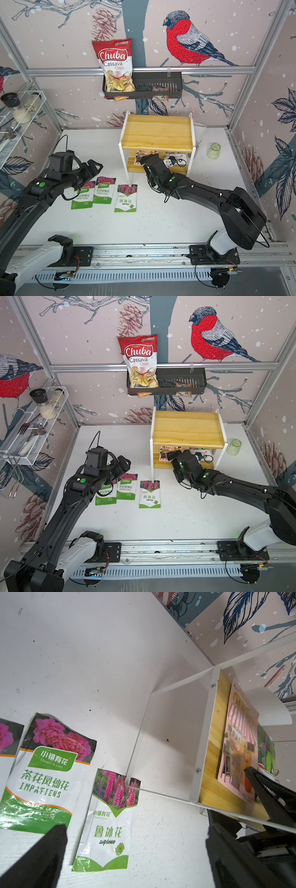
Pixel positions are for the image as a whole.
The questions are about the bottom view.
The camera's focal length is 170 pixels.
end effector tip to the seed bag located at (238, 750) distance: 9.7 in
